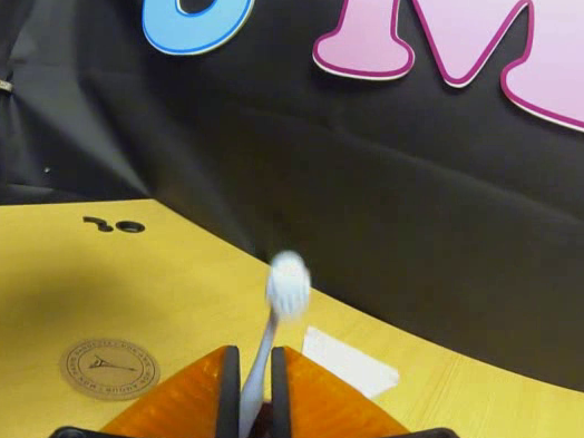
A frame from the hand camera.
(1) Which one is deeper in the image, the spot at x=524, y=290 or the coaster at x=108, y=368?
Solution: spot at x=524, y=290
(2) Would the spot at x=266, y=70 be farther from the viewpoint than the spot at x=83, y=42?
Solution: no
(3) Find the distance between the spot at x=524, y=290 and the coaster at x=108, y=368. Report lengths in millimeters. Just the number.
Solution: 419
